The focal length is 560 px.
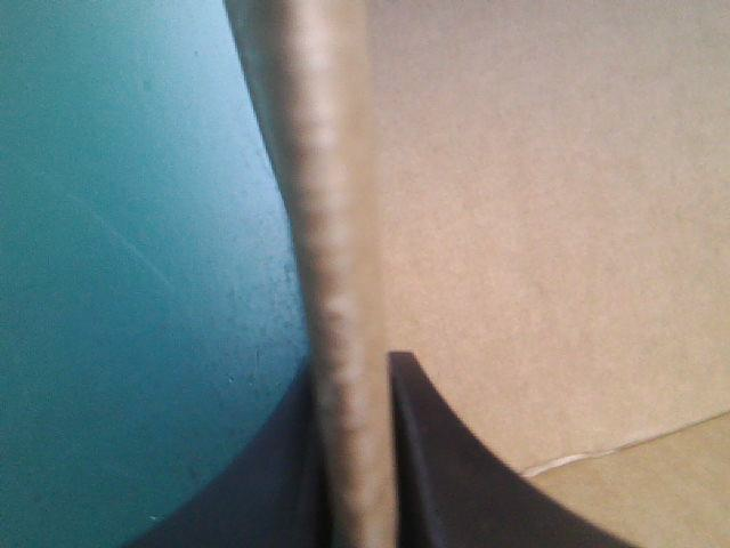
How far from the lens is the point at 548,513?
6.4 centimetres

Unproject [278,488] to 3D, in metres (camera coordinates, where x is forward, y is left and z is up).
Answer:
(0.070, 0.010, -0.030)

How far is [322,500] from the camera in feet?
0.22

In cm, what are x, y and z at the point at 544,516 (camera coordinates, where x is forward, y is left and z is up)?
(6.3, -2.0, -3.0)

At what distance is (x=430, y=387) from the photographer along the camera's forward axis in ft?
0.33

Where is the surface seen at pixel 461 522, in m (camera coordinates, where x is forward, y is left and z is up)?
(0.062, -0.011, -0.030)

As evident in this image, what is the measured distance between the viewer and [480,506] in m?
0.07

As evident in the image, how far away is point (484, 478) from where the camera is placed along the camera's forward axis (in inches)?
2.84

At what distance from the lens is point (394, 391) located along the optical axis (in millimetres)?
99

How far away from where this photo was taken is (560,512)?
2.53 inches

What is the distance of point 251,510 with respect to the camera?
65 mm

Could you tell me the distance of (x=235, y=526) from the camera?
0.202 feet
